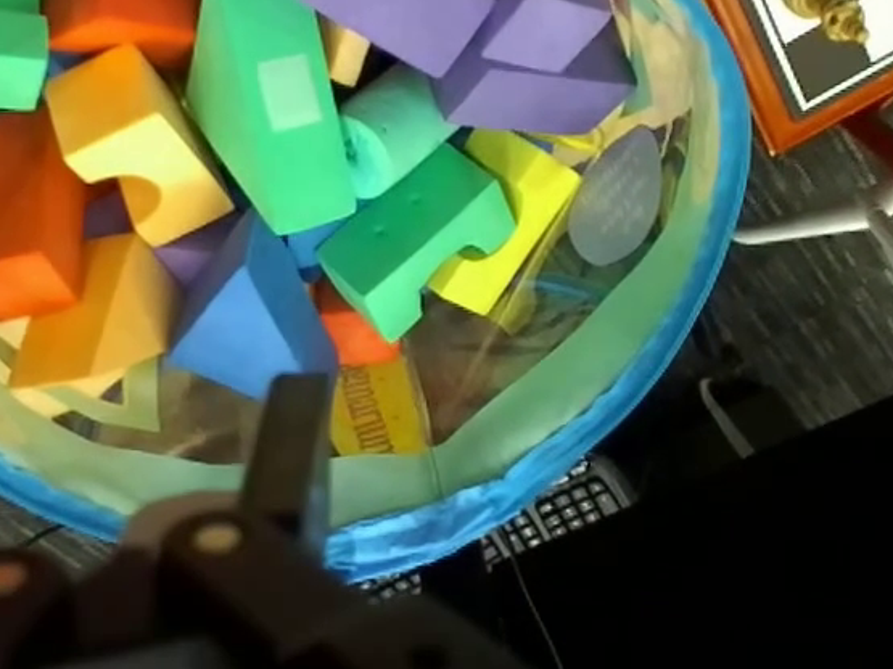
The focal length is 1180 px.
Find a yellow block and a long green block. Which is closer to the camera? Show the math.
Yellow block: pixel (119, 121), depth ≈ 41.6 cm
Long green block: pixel (441, 217), depth ≈ 47.6 cm
Comparison: 41.6 < 47.6
Closer: yellow block
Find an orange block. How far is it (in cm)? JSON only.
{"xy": [126, 0], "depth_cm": 40.9}
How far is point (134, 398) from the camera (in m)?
0.489
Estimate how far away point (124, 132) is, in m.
0.416
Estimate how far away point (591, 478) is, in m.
1.187
